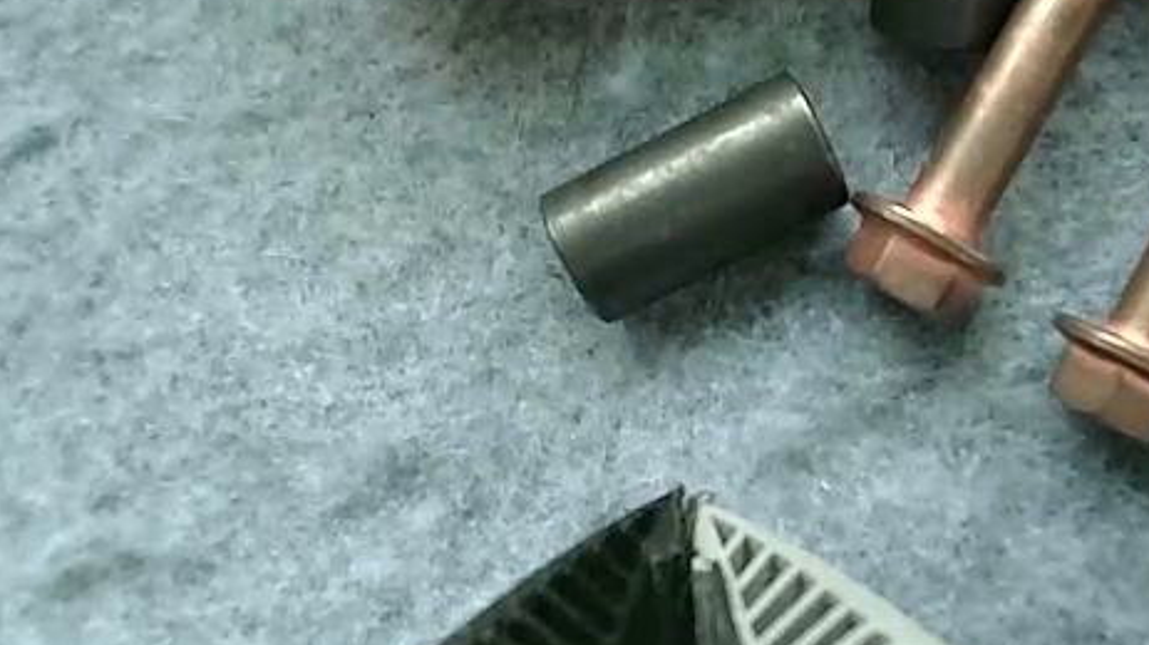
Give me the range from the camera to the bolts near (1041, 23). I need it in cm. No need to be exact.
It's about 13 cm away.
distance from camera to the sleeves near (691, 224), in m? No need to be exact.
Roughly 0.13 m from the viewpoint.
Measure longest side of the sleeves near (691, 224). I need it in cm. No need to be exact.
Probably 3 cm.
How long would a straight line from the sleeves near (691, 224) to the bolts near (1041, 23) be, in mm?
My estimate is 46 mm.
